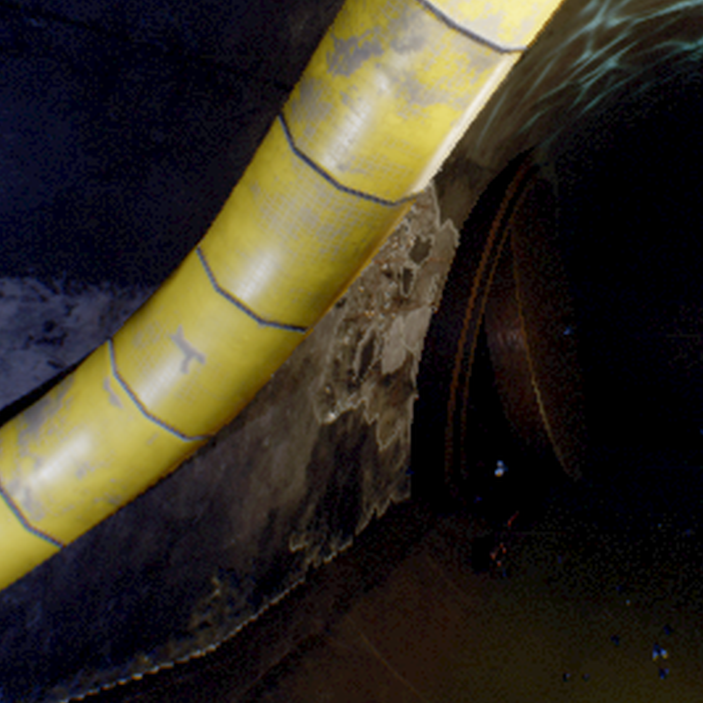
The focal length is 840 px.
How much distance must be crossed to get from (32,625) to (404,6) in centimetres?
275

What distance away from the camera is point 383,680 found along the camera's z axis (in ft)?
16.7

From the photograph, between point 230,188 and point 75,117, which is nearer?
point 75,117

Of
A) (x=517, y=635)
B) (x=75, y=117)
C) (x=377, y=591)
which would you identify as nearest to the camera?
(x=75, y=117)

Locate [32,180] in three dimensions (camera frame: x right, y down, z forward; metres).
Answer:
(-1.08, -0.61, 2.99)

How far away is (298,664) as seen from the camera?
4739 millimetres

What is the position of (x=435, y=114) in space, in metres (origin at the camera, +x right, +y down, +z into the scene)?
(0.20, -0.56, 1.91)

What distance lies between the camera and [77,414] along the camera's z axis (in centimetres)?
254

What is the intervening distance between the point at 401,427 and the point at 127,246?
3.18 meters

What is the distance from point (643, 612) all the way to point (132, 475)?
5.83 meters

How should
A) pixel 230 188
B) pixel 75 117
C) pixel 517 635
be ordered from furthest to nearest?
pixel 517 635, pixel 230 188, pixel 75 117

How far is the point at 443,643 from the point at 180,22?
4215 millimetres

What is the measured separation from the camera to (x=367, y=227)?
2.16m

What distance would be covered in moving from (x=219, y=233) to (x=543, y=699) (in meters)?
4.27

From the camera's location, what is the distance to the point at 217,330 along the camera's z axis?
2370 mm

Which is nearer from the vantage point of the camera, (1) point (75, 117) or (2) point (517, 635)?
(1) point (75, 117)

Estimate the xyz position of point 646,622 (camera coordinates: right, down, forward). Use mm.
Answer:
(2395, 2093, 7091)

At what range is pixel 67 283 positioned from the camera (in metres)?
3.16

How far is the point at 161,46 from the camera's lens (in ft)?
9.71

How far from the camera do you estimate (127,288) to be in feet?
10.8

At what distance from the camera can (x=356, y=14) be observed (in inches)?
73.4

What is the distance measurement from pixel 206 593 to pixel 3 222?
194cm
